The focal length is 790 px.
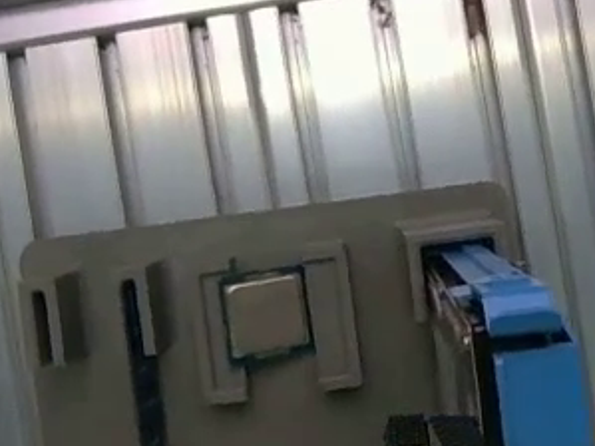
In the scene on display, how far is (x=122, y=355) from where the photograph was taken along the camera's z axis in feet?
1.13

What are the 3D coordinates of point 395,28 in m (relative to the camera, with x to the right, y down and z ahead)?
(0.043, -0.086, 0.341)

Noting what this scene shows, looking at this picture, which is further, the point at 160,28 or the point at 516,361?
the point at 160,28

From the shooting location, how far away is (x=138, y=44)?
346 mm

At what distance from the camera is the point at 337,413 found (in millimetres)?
340

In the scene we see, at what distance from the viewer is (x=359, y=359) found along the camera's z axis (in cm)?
33.1

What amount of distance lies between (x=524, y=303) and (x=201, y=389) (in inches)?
7.29

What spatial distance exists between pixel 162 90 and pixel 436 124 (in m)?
0.12

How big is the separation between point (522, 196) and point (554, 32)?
2.87 inches

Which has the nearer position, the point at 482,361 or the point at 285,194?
the point at 482,361

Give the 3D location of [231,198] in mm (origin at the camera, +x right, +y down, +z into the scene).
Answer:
(-28, -11, 350)

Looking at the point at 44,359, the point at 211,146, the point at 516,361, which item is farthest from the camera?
the point at 211,146

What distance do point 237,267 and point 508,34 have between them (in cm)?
15.3

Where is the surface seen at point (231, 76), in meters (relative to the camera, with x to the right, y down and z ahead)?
(-0.028, -0.064, 0.344)

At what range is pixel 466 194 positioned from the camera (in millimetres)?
331

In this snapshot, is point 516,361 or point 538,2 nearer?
point 516,361

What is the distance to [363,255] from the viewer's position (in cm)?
33.4

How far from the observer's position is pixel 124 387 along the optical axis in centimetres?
34.7

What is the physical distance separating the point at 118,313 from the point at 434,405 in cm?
13.8

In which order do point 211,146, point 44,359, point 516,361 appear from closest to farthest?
point 516,361, point 44,359, point 211,146

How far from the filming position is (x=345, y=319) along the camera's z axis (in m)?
0.33

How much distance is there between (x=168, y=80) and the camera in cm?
34.7
